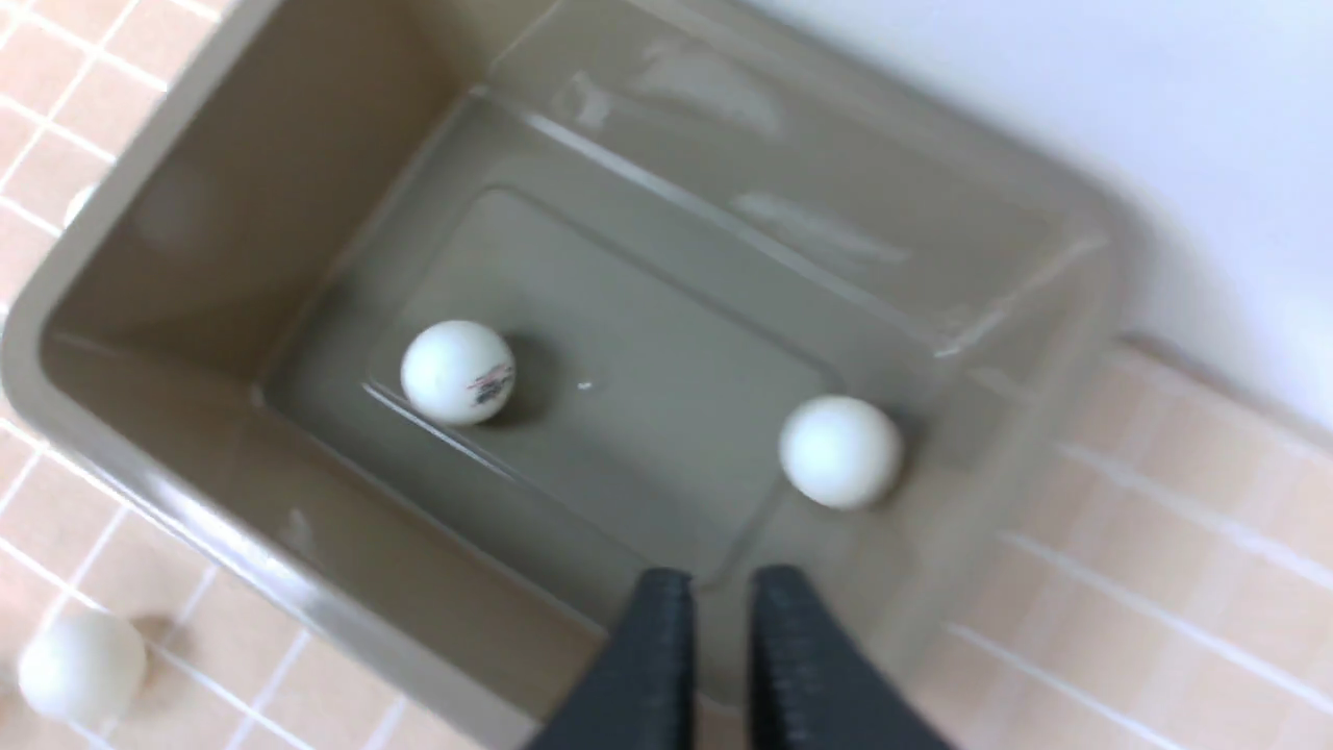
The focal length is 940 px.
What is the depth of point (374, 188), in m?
0.39
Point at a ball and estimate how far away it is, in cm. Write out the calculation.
Position in the image: (839, 444)
Endpoints: (781, 432), (897, 471)
Size in the image = √((897 - 781)² + (471 - 432)²) = 122 px
Actual size ≈ 4.3 cm
Distance = focal length × actual size / size in the image = 940 × 4.3 / 122 = 33.1 cm
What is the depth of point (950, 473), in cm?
29.7
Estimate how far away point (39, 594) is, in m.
0.38
